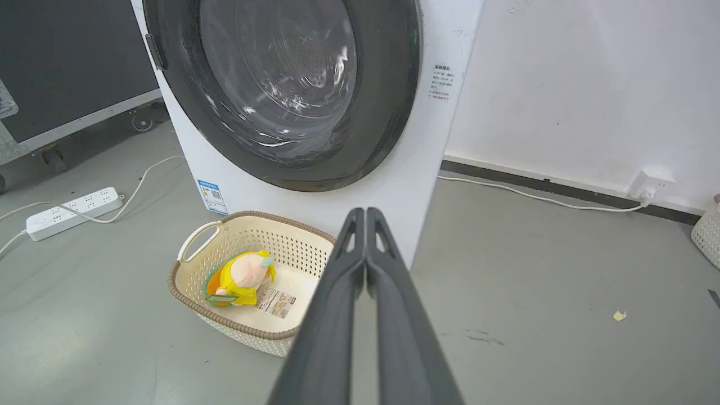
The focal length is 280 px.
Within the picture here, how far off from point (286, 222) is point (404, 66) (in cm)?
40.8

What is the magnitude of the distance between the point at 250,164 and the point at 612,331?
0.889 metres

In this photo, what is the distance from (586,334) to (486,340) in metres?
0.235

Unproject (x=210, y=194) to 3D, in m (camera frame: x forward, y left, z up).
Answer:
(0.759, 0.409, 0.011)

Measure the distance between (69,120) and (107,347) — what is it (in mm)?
879

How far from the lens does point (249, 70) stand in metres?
0.538

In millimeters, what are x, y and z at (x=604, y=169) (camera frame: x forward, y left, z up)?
(890, -816, 97)

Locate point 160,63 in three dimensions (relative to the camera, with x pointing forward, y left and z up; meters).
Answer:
(0.489, 0.359, 0.246)

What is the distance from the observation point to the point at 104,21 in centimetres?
94.7

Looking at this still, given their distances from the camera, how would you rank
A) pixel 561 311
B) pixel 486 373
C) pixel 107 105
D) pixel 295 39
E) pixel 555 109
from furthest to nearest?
pixel 107 105 > pixel 555 109 > pixel 561 311 > pixel 486 373 > pixel 295 39

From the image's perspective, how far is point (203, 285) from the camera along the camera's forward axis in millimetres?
576

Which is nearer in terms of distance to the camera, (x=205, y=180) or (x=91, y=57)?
(x=205, y=180)

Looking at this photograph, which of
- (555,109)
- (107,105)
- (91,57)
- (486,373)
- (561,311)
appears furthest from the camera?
(107,105)

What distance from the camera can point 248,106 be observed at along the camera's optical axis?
569 mm

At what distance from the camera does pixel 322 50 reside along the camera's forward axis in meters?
0.464

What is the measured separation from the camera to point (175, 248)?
0.740 m

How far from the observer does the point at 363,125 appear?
1.436ft

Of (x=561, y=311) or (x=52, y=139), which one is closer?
(x=561, y=311)

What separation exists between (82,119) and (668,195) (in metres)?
2.041

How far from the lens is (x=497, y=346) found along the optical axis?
1.896ft

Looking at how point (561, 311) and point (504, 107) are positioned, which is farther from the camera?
point (504, 107)

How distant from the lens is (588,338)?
591 millimetres

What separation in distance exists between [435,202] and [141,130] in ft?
4.404
